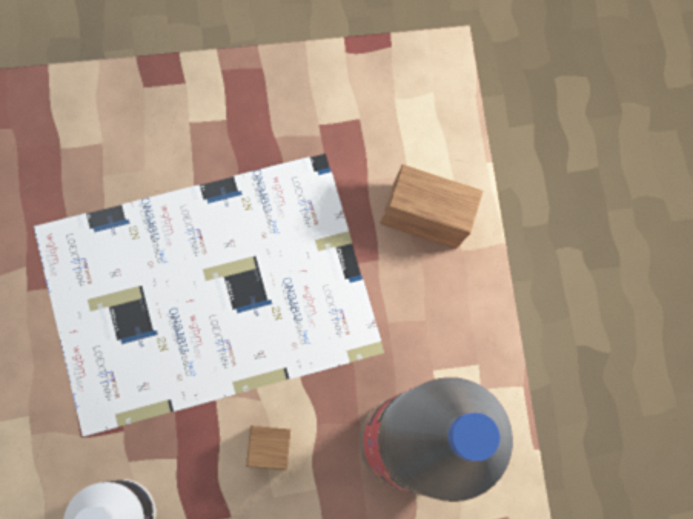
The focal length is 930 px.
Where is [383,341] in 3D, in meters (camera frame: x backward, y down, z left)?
(-0.903, 0.080, -0.036)

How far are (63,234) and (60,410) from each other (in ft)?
0.562

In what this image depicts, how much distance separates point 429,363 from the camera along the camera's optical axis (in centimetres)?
90.3

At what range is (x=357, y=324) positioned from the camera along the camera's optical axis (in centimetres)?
90.4

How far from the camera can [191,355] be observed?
34.83 inches

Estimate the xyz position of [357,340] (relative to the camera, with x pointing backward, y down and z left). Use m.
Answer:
(-0.901, 0.079, -0.010)

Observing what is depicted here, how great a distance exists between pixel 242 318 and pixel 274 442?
12.9 centimetres

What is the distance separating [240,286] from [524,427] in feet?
1.011

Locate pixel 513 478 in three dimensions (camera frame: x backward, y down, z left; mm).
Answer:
(-887, 210, -160)

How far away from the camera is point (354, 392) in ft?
2.922

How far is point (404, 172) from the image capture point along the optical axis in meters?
0.868

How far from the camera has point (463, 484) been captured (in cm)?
62.8

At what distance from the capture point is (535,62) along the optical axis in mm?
1799

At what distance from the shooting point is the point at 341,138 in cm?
94.3

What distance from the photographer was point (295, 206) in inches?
36.37
